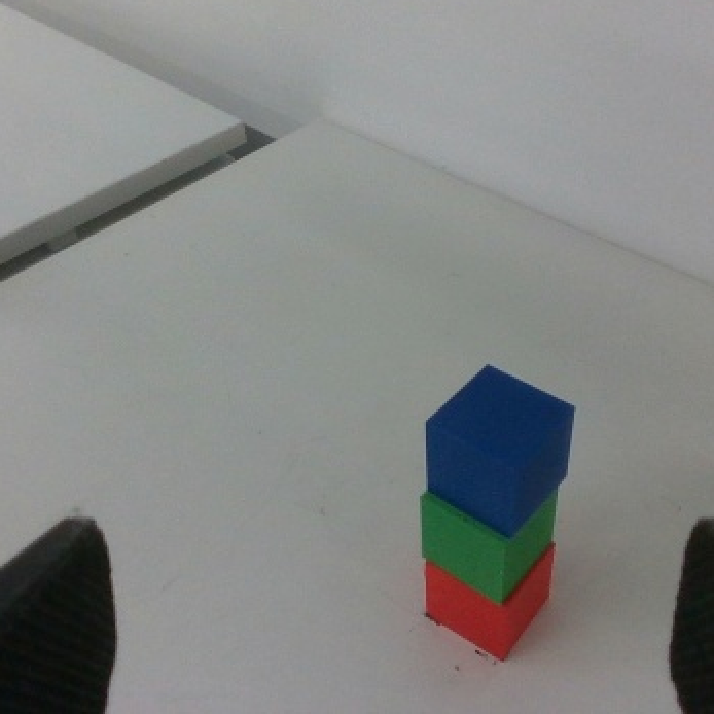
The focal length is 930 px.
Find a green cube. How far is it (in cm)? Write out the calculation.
Position in the image: (488, 558)
Edges: (422, 548), (546, 548)
Size in pixels = 546 - 422 = 124 px
Physical size: about 6.2 cm
Depth = focal length * physical size / size in pixels = 930 * 6.2 / 124 = 46.5 cm
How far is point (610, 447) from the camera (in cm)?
62.2
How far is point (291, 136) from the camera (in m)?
0.962
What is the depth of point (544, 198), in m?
0.799
